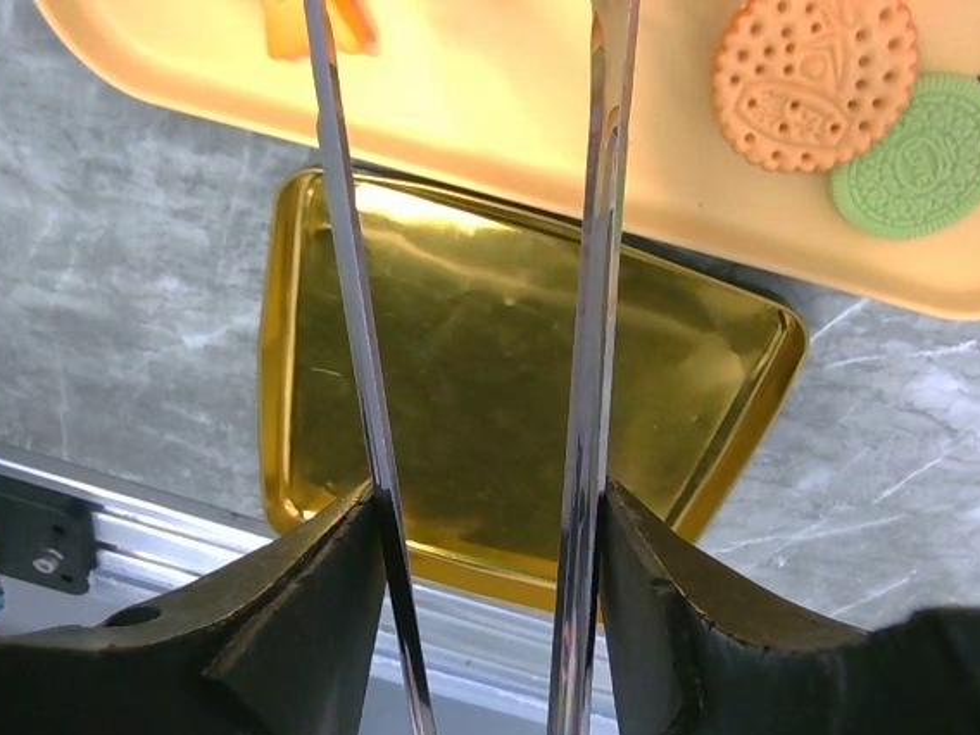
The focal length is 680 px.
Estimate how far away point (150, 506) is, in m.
0.32
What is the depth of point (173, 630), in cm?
6.8
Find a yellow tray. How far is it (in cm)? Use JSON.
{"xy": [473, 275], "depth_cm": 22.7}
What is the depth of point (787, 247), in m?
0.20
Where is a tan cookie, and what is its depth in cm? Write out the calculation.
Location: (815, 76)
Edge pixels: (713, 86), (911, 86)
Span in pixels = 911 − 713 = 198 px
Real span ≈ 4.7 cm
Distance from the camera = focal length × real span ÷ span in pixels = 680 × 4.7 ÷ 198 = 16.1 cm
